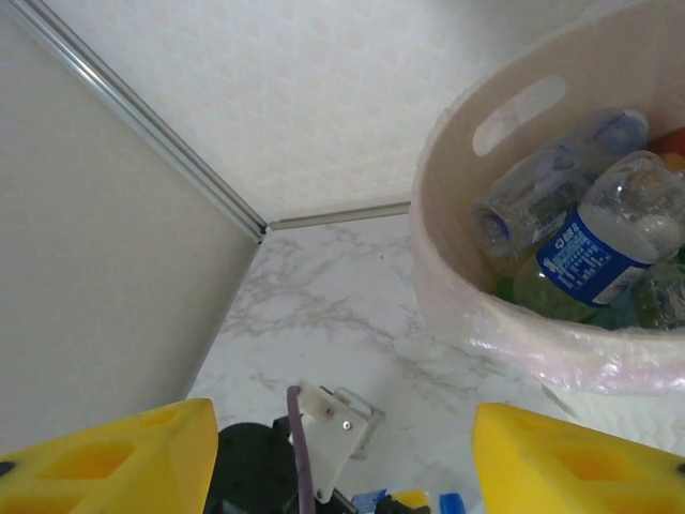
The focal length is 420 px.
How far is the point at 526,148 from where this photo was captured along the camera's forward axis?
1.214 feet

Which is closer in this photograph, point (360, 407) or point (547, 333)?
point (547, 333)

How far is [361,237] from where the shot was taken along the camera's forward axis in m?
0.772

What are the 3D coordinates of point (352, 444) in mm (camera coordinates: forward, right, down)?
(311, 8, 137)

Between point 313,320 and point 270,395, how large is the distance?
138 mm

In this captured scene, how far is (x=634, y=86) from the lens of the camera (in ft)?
1.086

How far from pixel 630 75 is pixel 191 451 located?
397 mm

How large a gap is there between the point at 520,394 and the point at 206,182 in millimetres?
720

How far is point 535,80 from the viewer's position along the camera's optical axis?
1.096 ft

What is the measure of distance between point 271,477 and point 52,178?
667 mm

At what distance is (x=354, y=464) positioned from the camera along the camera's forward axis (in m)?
0.527

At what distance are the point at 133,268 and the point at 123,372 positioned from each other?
0.619 feet

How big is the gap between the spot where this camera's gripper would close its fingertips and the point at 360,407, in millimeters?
243

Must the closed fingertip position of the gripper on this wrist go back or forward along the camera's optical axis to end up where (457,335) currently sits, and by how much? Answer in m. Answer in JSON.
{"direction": "forward", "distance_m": 0.145}

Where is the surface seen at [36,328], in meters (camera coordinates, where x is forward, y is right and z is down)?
(0.650, -0.476, 0.105)

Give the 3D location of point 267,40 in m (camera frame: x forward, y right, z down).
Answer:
(0.572, -0.103, -0.301)

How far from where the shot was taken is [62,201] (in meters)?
0.689

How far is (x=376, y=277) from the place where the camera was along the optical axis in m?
0.695

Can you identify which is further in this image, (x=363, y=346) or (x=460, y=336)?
(x=363, y=346)

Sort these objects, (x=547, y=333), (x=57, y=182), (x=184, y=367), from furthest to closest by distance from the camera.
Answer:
(x=184, y=367)
(x=57, y=182)
(x=547, y=333)

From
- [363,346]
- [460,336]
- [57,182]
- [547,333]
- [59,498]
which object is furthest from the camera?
[57,182]

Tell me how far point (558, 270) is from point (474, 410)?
0.889 feet

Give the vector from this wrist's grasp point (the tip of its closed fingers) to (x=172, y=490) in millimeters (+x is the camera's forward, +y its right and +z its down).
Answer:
(-21, -30, 4)

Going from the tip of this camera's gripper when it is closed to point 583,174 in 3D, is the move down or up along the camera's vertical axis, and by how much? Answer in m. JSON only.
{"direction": "up", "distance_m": 0.097}

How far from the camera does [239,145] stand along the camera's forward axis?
0.792 metres

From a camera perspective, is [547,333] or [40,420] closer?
[547,333]

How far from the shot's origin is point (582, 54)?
0.321 metres
